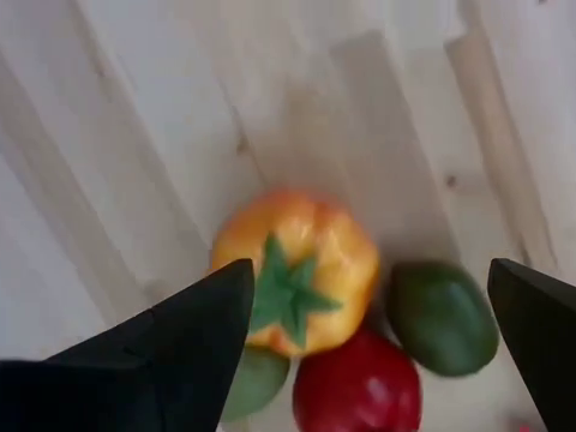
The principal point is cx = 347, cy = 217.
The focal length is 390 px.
Relative to the camera, where is the red pepper? Axes are x right, y up, z backward; units are centimeters.
Answer:
(0.7, -8.3, -18.7)
